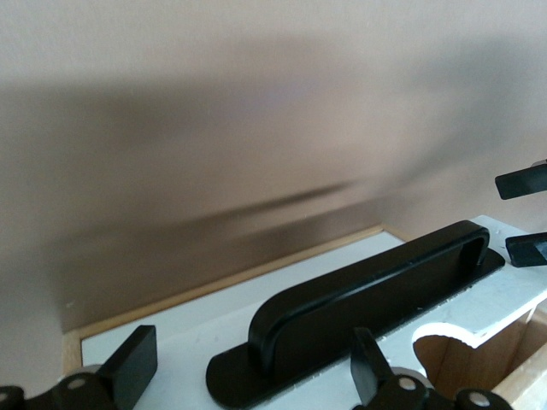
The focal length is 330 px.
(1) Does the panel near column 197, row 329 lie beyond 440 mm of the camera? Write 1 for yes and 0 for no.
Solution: 0
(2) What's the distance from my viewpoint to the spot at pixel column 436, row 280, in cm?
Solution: Around 21.0 cm.
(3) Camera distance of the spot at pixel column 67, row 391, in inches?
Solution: Around 3.9 in.
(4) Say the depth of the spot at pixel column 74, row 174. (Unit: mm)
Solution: Around 211 mm.
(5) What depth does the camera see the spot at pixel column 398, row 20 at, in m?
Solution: Around 0.298 m.
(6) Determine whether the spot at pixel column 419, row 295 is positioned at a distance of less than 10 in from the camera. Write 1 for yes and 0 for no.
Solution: 1
